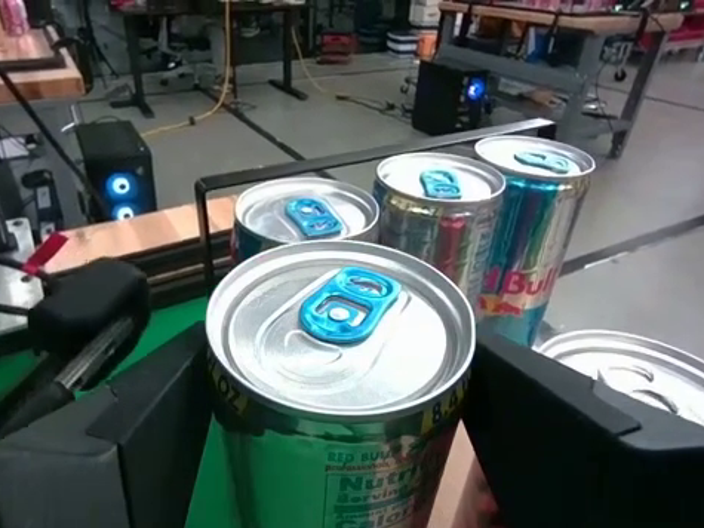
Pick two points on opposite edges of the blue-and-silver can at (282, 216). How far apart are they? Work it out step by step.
True span ≈ 5.4 cm
Edges: (232, 225), (376, 201)
Span in pixels = √((376 − 232)² + (225 − 201)²) = 146 px
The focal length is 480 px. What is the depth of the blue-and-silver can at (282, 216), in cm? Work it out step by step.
Depth = focal length × true span ÷ span in pixels = 480 × 5.4 ÷ 146 = 17.8 cm
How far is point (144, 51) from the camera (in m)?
3.750
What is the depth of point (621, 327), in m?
1.613
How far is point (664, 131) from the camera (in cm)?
331.5
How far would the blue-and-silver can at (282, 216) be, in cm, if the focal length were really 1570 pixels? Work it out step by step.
Depth = focal length × true span ÷ span in pixels = 1570 × 5.4 ÷ 146 = 58.1 cm
